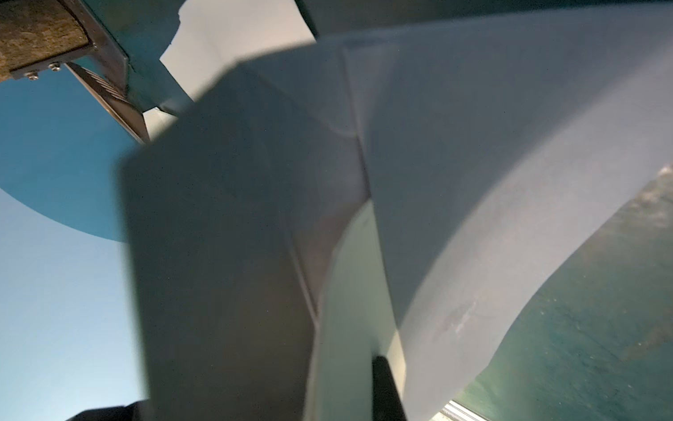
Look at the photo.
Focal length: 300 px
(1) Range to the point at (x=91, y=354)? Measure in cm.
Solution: Around 66.0 cm.
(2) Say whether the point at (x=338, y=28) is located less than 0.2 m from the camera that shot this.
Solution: Yes.
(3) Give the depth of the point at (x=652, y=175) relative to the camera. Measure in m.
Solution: Around 0.083 m.
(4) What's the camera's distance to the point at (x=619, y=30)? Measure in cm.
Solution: Around 6.8 cm.
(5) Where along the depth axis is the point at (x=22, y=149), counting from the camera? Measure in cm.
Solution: Around 58.3 cm.
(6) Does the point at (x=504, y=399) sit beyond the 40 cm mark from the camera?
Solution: No.
